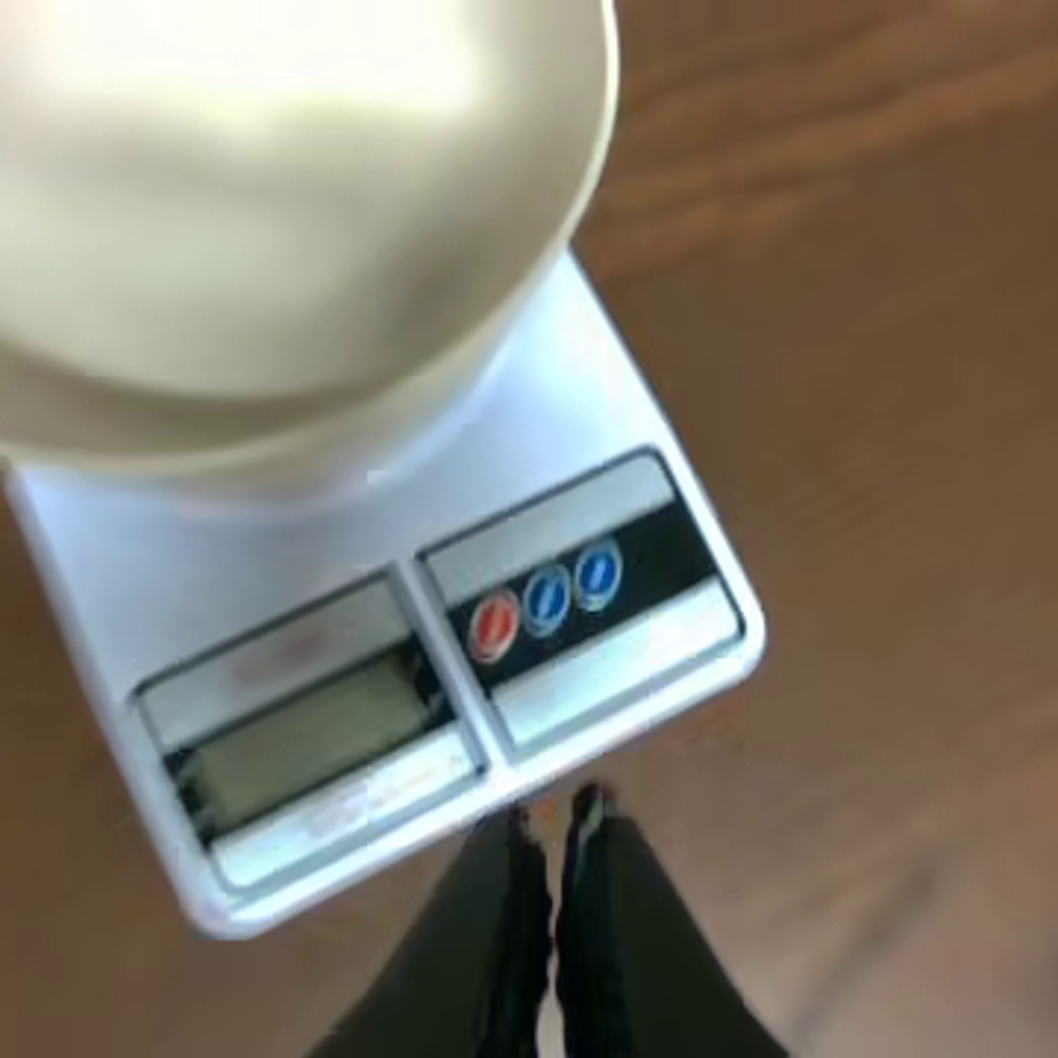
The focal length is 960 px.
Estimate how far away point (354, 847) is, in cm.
22.1
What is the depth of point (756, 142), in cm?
29.7
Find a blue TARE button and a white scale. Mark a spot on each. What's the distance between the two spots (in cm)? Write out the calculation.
Blue TARE button: pixel (598, 562), depth ≈ 23.8 cm
White scale: pixel (374, 650), depth ≈ 22.8 cm
Gap in the image plane ≈ 5.7 cm
Depth gap = 23.8 - 22.8 = 1.0 cm
Total distance = √(gap in the image plane² + depth gap²) = √(5.7² + 1.0²) = 5.8 cm
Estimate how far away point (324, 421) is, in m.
0.16
